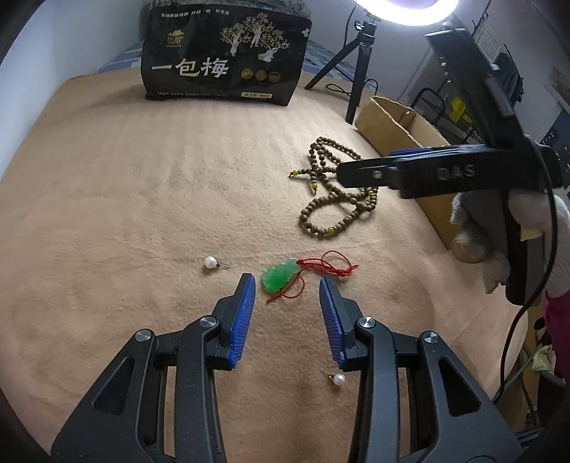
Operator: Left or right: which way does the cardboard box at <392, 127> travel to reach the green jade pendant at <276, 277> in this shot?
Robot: Left
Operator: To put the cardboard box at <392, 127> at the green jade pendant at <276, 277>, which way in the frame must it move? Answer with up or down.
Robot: Down
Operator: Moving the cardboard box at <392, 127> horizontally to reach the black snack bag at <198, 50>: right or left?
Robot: Left
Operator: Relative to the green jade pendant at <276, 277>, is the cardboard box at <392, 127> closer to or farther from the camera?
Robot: Farther
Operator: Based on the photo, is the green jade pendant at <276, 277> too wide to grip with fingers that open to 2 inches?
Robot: No
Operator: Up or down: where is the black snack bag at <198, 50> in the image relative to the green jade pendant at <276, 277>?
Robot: Up
